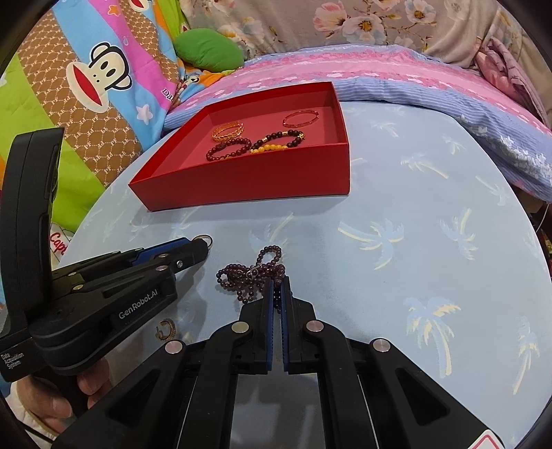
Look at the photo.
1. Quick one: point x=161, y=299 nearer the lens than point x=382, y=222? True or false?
True
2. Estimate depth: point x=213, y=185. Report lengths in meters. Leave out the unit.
0.191
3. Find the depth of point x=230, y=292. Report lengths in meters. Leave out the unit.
0.147
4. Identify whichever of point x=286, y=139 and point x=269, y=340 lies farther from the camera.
point x=286, y=139
